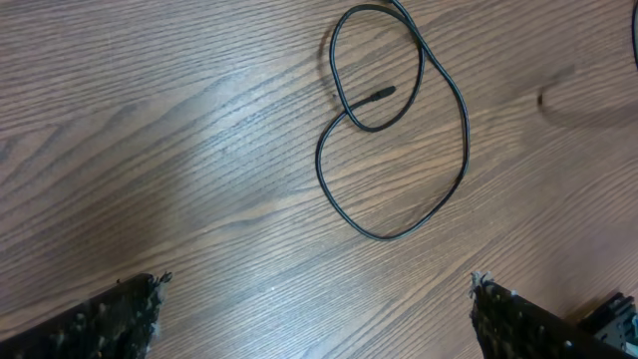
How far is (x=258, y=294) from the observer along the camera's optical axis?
1.036 ft

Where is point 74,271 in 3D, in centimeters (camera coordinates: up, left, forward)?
(-7.5, 20.0, 26.1)

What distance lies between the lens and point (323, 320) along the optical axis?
1.123 feet

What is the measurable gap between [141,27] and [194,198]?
0.485 feet

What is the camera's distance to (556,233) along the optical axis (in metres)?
0.457

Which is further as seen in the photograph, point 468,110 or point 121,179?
point 468,110

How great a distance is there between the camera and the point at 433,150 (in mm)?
371

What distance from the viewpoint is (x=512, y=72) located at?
40.1 cm

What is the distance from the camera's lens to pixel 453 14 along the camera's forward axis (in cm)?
36.3

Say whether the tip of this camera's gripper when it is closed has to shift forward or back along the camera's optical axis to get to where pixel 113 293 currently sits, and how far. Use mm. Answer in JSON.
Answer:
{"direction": "back", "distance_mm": 18}

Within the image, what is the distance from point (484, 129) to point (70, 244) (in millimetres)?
440

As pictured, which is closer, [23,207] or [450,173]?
[23,207]

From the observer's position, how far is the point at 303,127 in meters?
0.316

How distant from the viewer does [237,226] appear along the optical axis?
0.303 metres

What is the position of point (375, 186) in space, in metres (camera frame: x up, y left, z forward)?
(-0.007, -0.059, 0.349)

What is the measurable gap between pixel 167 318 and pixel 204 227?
0.287 feet

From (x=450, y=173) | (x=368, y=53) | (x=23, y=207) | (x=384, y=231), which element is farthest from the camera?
(x=450, y=173)

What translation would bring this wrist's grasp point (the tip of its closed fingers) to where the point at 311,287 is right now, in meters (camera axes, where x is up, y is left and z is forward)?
(-0.077, 0.008, 0.239)

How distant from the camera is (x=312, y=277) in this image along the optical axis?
0.334 metres

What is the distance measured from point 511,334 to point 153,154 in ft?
0.911

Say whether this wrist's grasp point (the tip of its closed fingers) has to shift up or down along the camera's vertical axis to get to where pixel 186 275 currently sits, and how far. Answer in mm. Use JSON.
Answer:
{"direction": "down", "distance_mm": 53}

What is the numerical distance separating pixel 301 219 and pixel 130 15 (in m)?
0.228

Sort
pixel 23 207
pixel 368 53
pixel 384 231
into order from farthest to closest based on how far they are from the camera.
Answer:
pixel 384 231
pixel 368 53
pixel 23 207

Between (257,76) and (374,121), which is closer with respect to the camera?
(257,76)

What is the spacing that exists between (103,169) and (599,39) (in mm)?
627

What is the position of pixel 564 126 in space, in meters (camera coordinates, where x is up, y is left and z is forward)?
(0.074, -0.337, 0.442)

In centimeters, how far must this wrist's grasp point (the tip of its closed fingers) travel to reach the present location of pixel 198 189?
22.2
